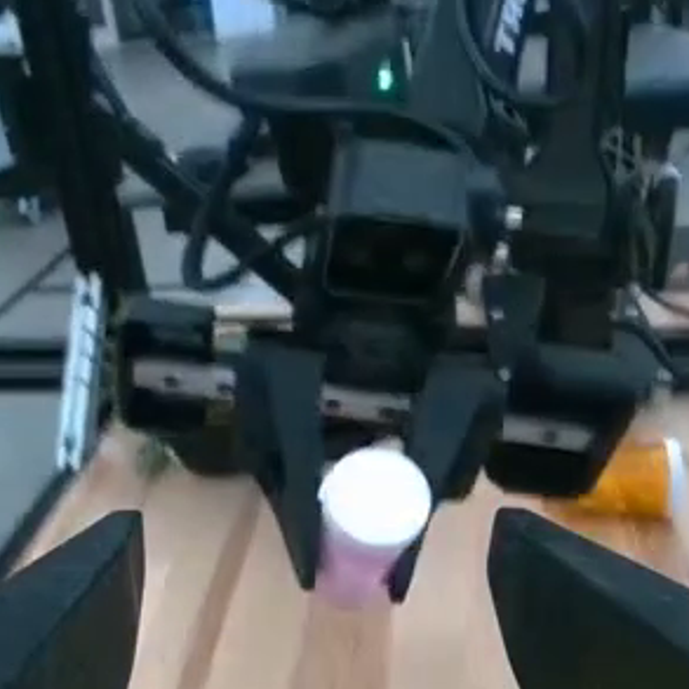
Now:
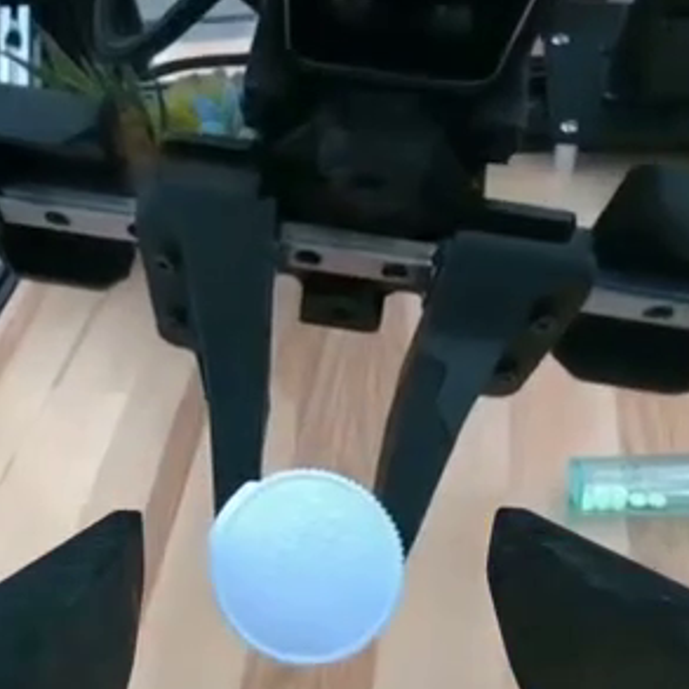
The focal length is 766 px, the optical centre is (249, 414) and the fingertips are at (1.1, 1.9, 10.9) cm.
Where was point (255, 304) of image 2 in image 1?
[310, 421]
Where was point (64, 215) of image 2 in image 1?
[177, 378]
